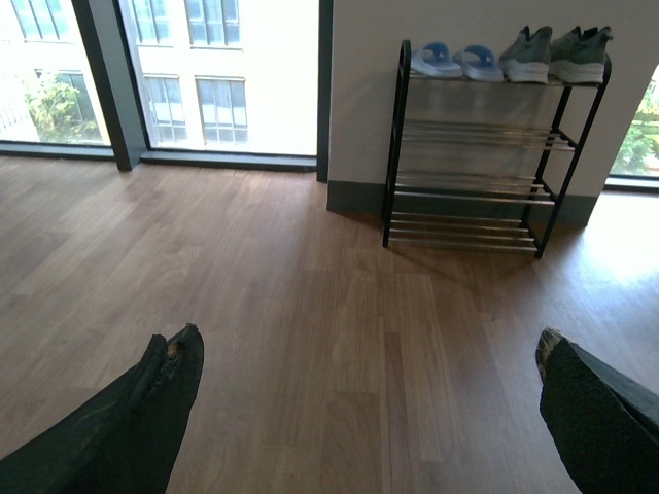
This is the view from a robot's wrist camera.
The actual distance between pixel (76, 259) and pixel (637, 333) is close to 1438 millimeters.
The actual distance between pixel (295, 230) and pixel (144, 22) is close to 1011 millimeters.
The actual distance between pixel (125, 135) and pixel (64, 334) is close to 995 millimeters.
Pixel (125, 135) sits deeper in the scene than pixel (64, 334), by 718 millimeters.
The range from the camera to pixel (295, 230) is 1288 millimeters.
